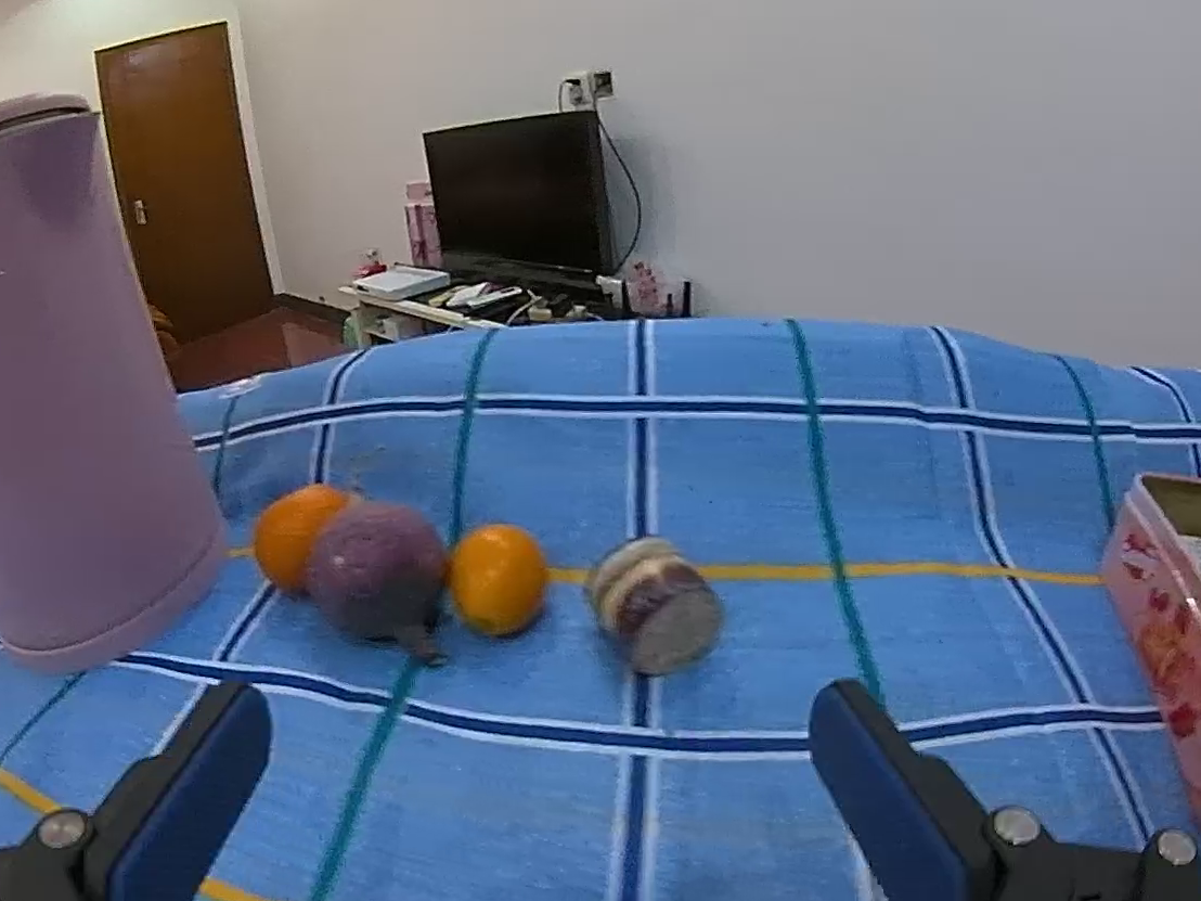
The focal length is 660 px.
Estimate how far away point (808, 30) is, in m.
1.047
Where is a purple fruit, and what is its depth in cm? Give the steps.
Pixel: (378, 562)
Endpoints: (363, 638), (410, 508)
Apparent size = sqrt((410 - 363)^2 + (638 - 508)^2) = 138 px
Actual size ≈ 4.9 cm
Depth = focal length * actual size / apparent size = 660 * 4.9 / 138 = 23.4 cm
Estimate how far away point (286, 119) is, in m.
3.101
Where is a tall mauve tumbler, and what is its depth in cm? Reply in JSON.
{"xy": [53, 449], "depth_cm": 20.5}
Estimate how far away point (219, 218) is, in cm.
367.5
